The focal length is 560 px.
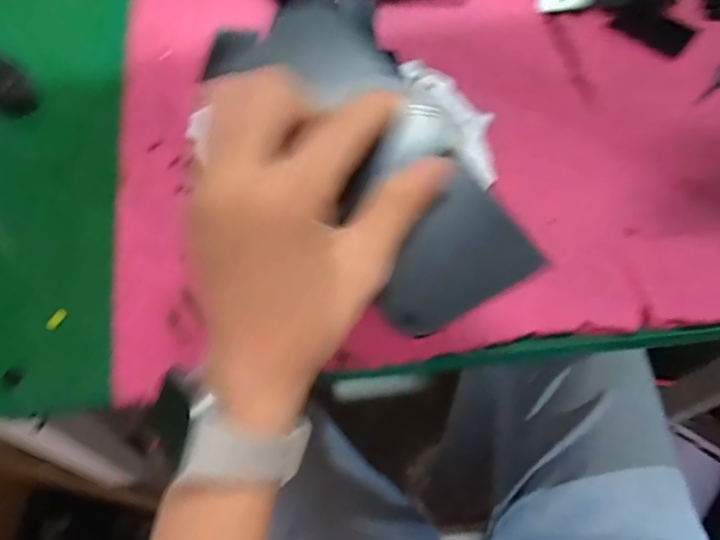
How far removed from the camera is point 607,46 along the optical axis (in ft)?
1.433

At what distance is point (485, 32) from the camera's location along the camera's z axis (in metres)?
0.439

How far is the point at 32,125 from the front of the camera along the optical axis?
0.379 meters

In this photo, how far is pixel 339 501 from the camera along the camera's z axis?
52.2cm

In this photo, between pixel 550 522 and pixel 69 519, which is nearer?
pixel 550 522

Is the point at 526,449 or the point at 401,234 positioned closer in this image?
the point at 401,234

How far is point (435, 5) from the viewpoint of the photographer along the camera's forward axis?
44.7 cm

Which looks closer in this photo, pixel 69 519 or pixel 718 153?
pixel 718 153

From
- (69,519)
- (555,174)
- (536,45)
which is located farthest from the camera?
(69,519)

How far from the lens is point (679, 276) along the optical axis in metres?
0.349

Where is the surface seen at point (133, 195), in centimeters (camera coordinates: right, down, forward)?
(-14.3, -4.6, 33.7)

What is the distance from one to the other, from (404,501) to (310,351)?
0.389m

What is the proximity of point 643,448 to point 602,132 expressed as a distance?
0.951 ft

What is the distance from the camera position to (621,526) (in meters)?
0.469

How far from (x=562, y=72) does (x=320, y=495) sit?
0.409 meters

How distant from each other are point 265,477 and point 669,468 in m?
0.416

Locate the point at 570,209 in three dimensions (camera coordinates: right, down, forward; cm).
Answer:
(12.6, -3.6, 36.7)

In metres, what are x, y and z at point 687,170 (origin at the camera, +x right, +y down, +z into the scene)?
(0.200, -0.061, 0.384)

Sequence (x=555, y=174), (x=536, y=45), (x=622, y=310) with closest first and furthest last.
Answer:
1. (x=622, y=310)
2. (x=555, y=174)
3. (x=536, y=45)

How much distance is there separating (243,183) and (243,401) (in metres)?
0.082

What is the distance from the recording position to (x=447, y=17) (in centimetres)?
44.3

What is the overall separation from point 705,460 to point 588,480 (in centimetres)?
57.4

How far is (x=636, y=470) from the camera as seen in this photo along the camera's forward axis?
1.617 feet
